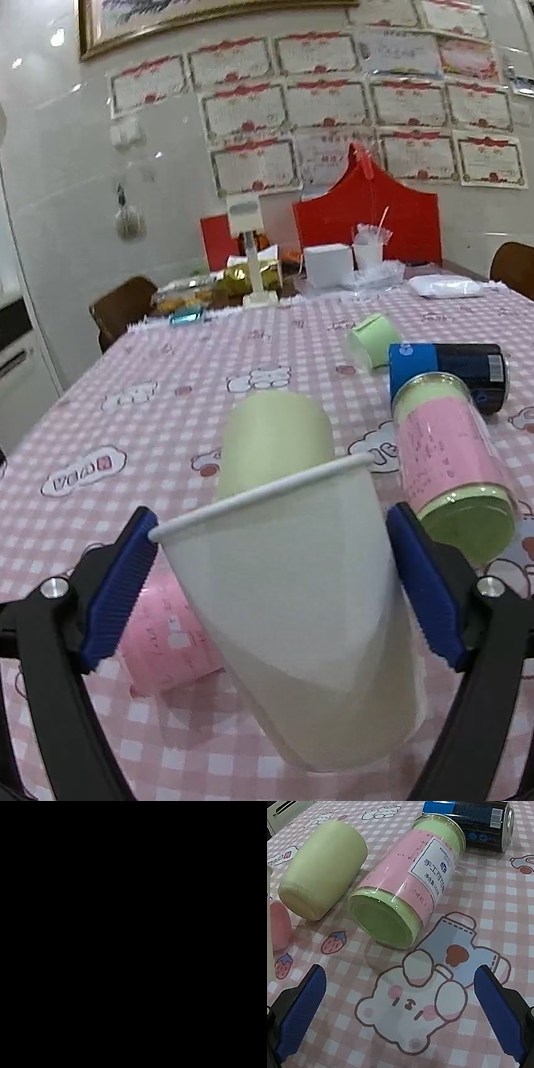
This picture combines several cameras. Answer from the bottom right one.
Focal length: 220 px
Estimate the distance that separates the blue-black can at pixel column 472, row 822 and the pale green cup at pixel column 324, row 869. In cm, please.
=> 17.4 cm.
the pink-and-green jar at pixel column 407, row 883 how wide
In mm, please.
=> 59 mm.
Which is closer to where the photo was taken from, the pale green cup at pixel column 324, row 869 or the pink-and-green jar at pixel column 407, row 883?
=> The pink-and-green jar.
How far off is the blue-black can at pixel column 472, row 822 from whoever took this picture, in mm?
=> 236 mm.
